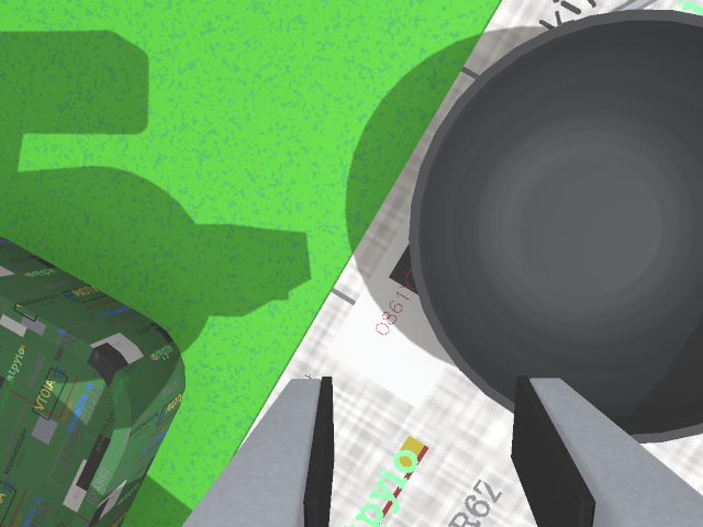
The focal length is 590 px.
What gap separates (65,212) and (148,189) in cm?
3.9

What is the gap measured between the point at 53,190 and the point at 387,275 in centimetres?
14.5

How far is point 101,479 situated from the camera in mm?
209

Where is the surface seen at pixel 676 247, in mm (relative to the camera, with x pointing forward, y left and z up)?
(213, -117, 6)

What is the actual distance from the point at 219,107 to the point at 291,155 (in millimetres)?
35

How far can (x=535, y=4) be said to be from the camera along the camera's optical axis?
8.48 inches

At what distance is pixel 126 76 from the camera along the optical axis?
0.240m

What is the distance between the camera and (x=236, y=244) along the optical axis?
241 millimetres

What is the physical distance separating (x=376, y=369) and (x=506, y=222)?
7.7 cm

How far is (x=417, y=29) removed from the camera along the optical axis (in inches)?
8.79

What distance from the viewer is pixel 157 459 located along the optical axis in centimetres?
25.5

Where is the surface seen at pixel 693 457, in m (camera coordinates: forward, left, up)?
(0.224, -0.130, -0.073)

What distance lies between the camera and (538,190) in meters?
0.218

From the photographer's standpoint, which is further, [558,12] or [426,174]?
[558,12]

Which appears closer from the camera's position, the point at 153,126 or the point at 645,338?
the point at 645,338

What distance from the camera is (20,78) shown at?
0.246 m

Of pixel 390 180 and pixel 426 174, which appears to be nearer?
pixel 426 174

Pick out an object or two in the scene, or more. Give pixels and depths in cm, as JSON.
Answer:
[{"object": "bowl", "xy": [575, 221], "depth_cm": 21.7}]
